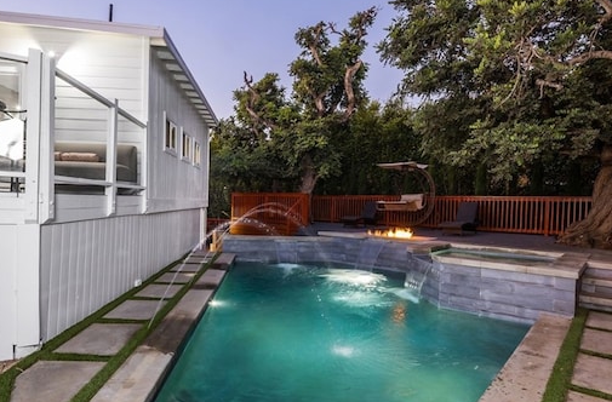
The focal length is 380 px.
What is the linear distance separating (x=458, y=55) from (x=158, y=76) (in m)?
6.25

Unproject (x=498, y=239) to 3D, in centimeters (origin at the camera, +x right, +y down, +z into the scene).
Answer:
(506, 100, 977)

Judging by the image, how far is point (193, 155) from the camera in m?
10.3

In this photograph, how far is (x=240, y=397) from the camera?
3.14 metres

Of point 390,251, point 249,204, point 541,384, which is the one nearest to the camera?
point 541,384

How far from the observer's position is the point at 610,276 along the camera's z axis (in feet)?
17.2

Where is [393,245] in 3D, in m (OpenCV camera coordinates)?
(2.03, 1.03, 8.69)

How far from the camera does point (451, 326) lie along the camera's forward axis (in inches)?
193

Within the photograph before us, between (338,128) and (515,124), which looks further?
(338,128)

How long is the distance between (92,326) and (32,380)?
4.02 ft

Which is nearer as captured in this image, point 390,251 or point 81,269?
point 81,269

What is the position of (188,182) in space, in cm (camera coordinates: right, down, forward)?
(-291, -46, 964)

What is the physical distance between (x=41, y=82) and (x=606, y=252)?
8.97 metres

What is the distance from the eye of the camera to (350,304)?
606cm

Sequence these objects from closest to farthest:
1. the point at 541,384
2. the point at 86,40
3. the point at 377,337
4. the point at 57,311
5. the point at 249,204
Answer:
1. the point at 541,384
2. the point at 57,311
3. the point at 377,337
4. the point at 86,40
5. the point at 249,204

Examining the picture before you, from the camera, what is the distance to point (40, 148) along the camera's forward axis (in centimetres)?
336

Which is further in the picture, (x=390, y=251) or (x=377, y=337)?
(x=390, y=251)

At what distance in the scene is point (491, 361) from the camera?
381cm

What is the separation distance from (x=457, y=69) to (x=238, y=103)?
10.8 meters

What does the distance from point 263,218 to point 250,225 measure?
547 millimetres

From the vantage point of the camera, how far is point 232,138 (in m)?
17.0

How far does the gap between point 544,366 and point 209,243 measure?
36.6 ft

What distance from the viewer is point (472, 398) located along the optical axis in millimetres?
3043
